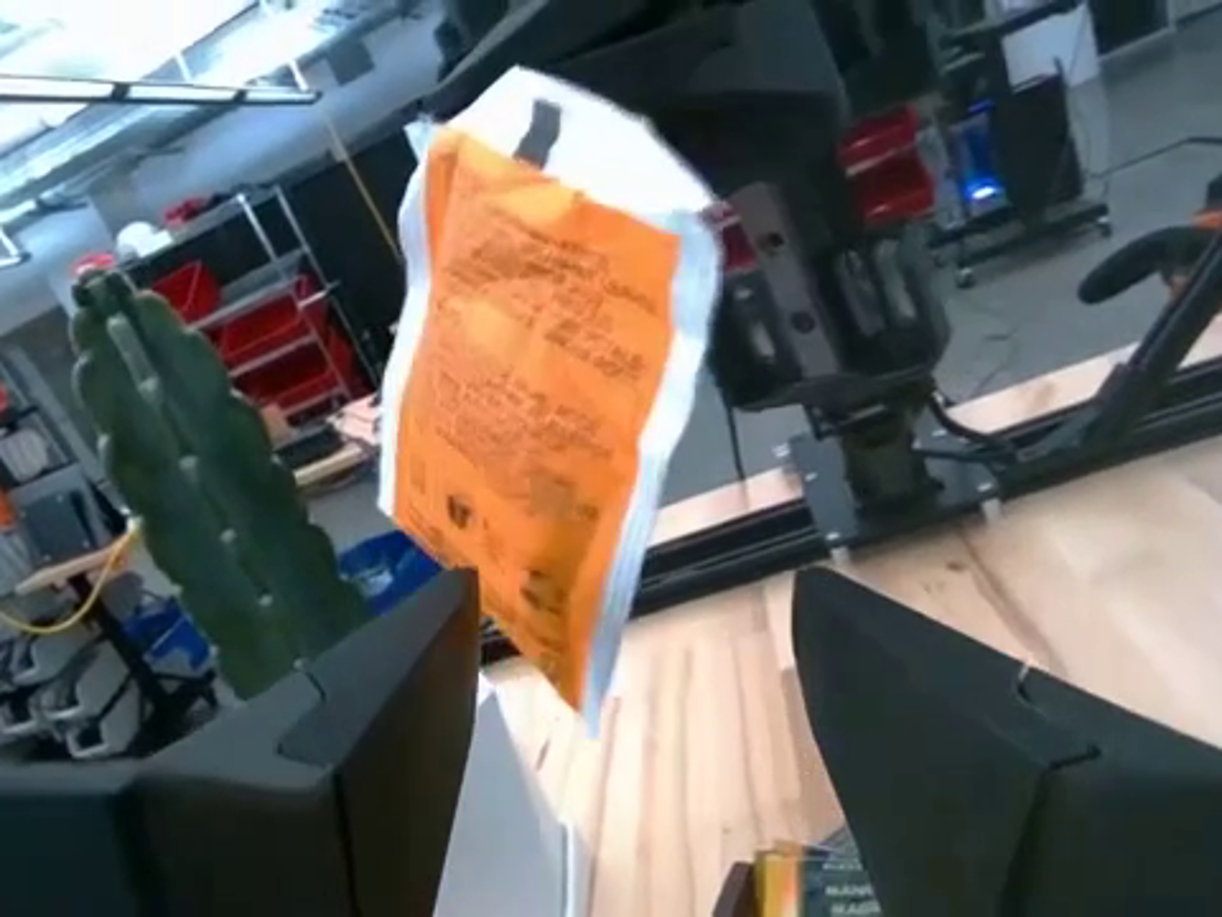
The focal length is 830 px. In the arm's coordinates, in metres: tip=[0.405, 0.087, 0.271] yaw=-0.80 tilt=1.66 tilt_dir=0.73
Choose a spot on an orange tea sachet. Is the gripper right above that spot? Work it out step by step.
Orange tea sachet: at (538, 383)
Going straight down, the gripper lands at: (643, 609)
Gap right in the image: about -0.001 m
Gap up in the image: about 0.011 m
Image right, in the arm's axes = (cos(yaw), sin(yaw)) = (cos(-0.80), sin(-0.80)) = (0.697, -0.717)
Image up, in the arm's axes = (-sin(yaw), cos(yaw)) = (0.717, 0.697)
Move = gap right * image right + gap up * image up = -0.001 * (0.697, -0.717) + 0.011 * (0.717, 0.697) = (0.007, 0.008) m
Goal = tip + move = (0.405, 0.087) + (0.007, 0.008) = (0.412, 0.095) m
Distance to move = sqrt(0.007^2 + 0.008^2) = 0.011 m
Lined up (within 0.02 m)? 0.011 < 0.02, so yes
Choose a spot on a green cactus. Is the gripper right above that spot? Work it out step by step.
Green cactus: at (204, 497)
Going straight down, the gripper lands at: (643, 609)
Gap right in the image: about -0.155 m
Gap up in the image: about 0.201 m
Image right, in the arm's axes = (cos(yaw), sin(yaw)) = (cos(-0.80), sin(-0.80)) = (0.697, -0.717)
Image up, in the arm's axes = (-sin(yaw), cos(yaw)) = (0.717, 0.697)
Move = gap right * image right + gap up * image up = -0.155 * (0.697, -0.717) + 0.201 * (0.717, 0.697) = (0.036, 0.251) m
Goal = tip + move = (0.405, 0.087) + (0.036, 0.251) = (0.441, 0.338) m
Distance to move = sqrt(0.036^2 + 0.251^2) = 0.254 m
Lined up (within 0.02 m)? 0.254 >= 0.02, so no
